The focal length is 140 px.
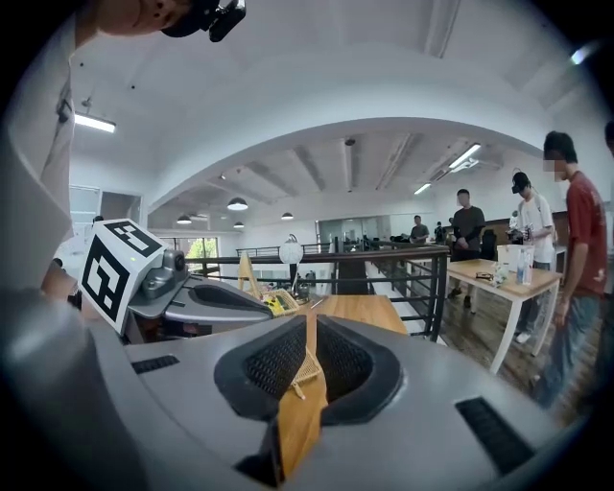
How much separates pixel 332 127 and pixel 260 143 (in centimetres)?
72.9

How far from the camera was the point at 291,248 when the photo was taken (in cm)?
75.7

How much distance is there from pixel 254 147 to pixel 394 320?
5.973 feet

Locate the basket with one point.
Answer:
(274,303)

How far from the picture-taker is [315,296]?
838mm

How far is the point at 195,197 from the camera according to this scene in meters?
5.015

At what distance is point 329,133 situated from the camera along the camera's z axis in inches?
47.13

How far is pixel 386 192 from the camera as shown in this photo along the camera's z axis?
5.502 meters

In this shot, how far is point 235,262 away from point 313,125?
1.573 m

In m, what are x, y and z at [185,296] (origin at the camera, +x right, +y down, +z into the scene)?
(-0.121, 0.051, 0.114)

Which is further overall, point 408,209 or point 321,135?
point 408,209

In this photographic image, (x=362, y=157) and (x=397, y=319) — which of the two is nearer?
(x=397, y=319)

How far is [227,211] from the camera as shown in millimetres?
6315

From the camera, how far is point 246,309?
0.137 metres

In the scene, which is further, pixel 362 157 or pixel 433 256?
pixel 362 157

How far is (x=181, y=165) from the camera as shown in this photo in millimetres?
1723

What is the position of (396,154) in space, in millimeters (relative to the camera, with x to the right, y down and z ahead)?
(2471, -2539, 3331)

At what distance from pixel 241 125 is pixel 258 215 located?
5.759 m
